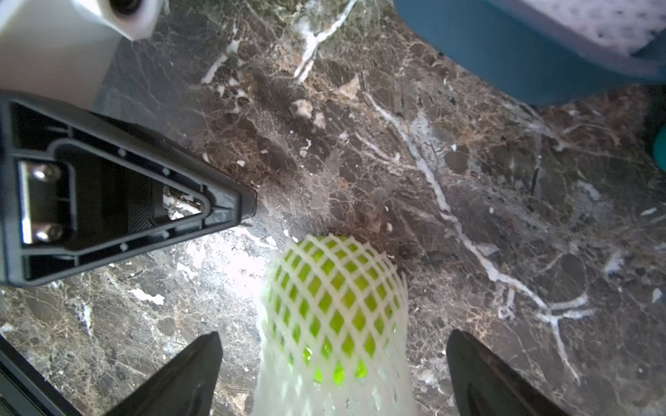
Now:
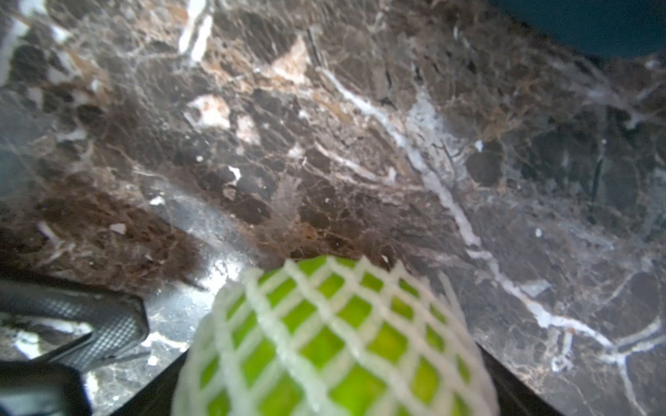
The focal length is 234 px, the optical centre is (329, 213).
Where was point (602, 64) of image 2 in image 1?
[538, 109]
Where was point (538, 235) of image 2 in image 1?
[491, 212]
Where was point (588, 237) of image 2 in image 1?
[528, 219]
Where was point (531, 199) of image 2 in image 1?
[487, 186]
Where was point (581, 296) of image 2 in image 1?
[522, 263]
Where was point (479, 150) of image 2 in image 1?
[453, 150]
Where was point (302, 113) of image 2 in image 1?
[350, 115]
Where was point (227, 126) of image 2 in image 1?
[309, 116]
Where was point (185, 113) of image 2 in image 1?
[289, 107]
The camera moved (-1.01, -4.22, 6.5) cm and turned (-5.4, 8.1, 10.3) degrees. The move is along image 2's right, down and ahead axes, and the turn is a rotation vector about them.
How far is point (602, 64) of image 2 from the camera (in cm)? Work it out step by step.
In image 1: (538, 109)
Lens distortion: small, but non-square pixels can throw off triangulation
Depth ≈ 9.0 cm
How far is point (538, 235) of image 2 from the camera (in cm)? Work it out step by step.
In image 1: (491, 212)
Lens distortion: small
Without the rotation = (491, 212) rotated by (5.4, -8.1, -10.3) degrees = (443, 167)
Disparity in x = 443 - 538 = -95 px
Pixels from centre = 443 - 329 = 114 px
Depth = (focal length · move right - pixels from centre · move ahead) / disparity = (234 · (-1.01) - 114 · 6.5) / (-95) = (-236.34 - 741) / (-95) = -977.34 / (-95) = 10.3 cm
